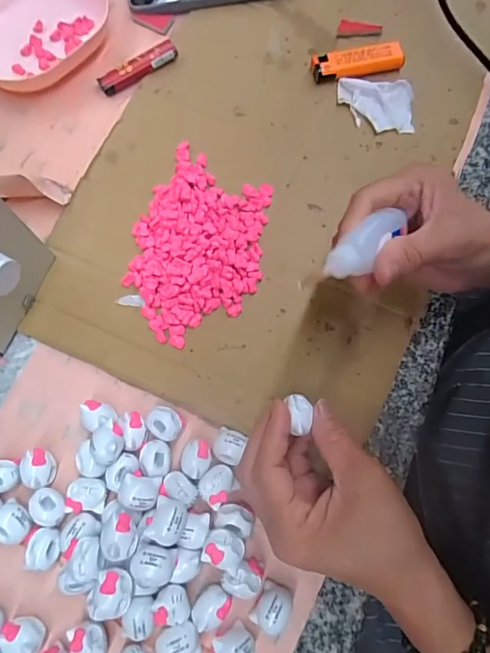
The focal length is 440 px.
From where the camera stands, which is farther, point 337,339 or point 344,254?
point 337,339

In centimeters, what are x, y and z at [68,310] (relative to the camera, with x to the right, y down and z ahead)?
(-13.3, -1.2, 33.4)

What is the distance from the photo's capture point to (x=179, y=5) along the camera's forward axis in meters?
0.42

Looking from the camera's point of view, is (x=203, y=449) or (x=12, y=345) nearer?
(x=203, y=449)

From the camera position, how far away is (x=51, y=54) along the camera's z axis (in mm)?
411

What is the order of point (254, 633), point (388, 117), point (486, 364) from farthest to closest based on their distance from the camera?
point (388, 117) → point (486, 364) → point (254, 633)

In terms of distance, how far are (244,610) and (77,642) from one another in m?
0.10

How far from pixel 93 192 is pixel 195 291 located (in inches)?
4.98

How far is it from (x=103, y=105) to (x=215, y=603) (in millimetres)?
401

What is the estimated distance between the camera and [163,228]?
1.127 feet

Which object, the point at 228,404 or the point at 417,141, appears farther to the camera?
the point at 417,141

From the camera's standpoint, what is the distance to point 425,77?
0.40m

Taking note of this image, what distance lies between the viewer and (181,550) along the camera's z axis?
0.28 meters

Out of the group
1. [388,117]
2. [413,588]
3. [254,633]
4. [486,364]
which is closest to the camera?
[413,588]

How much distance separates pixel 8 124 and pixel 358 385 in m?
0.38

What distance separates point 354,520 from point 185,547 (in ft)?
0.37

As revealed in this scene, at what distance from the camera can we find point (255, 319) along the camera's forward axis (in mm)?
334

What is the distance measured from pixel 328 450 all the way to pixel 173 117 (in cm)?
30.5

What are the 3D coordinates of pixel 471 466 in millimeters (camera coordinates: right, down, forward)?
(165, 102, 322)

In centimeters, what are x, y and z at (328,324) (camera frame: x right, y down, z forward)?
(6.3, -0.1, 33.5)

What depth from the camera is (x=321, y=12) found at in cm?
42.7

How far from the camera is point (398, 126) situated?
383mm

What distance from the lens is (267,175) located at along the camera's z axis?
1.219ft
